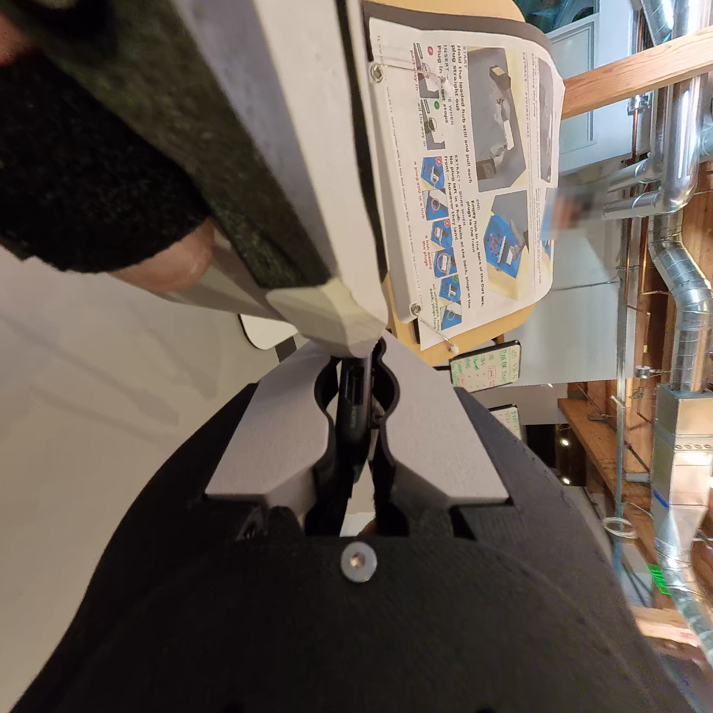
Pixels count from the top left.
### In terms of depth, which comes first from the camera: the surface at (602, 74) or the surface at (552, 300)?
surface at (602, 74)

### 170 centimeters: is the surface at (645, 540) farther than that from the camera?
Yep.

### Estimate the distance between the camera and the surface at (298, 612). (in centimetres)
4

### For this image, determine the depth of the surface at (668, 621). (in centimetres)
302

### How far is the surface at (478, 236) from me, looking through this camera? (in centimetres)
33

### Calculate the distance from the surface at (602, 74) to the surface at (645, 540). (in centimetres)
510

